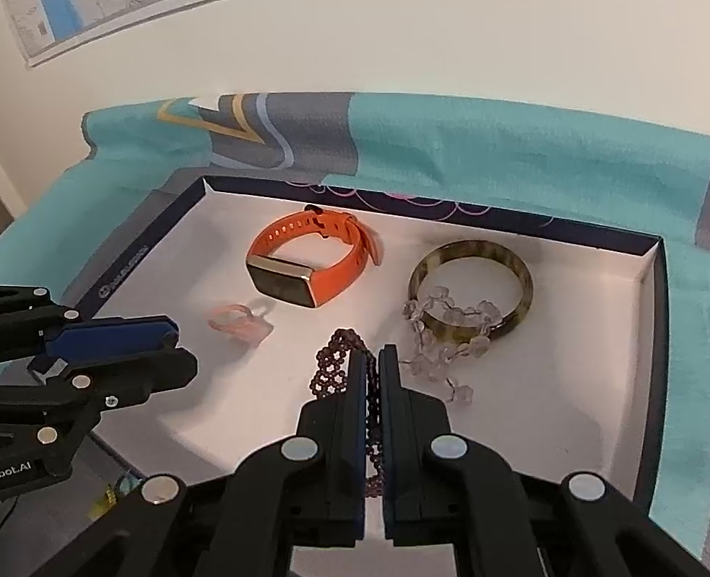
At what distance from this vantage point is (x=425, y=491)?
0.074m

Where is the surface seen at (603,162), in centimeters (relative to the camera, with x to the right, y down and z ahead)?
(15.3, -7.5, 23.4)

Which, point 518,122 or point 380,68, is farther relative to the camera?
point 380,68

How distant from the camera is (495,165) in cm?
27.5

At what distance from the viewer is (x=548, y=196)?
10.50 inches

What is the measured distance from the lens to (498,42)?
0.235 m

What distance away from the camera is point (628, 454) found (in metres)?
0.143

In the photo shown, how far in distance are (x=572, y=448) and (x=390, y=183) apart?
0.755ft

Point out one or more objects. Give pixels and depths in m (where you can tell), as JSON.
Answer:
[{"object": "purple bracelet", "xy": [334, 368]}, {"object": "tray", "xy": [651, 331], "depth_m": 0.162}]

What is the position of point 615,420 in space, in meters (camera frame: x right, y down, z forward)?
(0.107, 0.057, 0.157)

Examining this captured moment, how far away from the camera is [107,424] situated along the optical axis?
0.209 meters

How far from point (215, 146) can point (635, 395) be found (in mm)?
405

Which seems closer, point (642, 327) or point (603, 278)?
point (642, 327)

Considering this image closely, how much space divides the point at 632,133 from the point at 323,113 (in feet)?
0.727

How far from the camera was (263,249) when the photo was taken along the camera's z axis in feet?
0.848

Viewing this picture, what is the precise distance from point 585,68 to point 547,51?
2.6 centimetres

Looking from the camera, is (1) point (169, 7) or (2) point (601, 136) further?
(1) point (169, 7)

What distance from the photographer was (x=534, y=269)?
21.6cm
